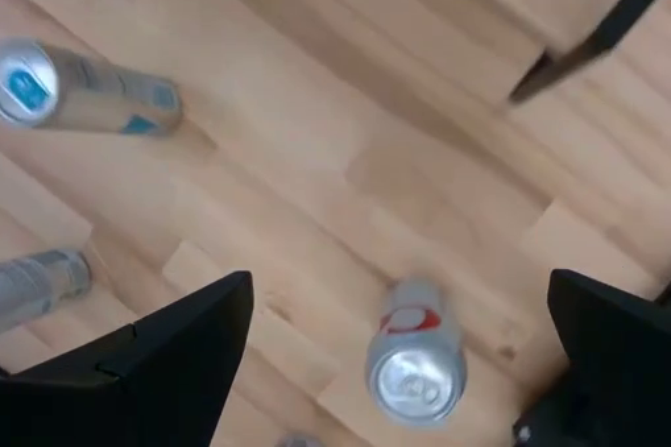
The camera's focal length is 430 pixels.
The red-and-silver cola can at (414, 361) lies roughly 16 centimetres from the fingertips.
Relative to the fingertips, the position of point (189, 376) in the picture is lower.
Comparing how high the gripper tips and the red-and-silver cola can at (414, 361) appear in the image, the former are higher.
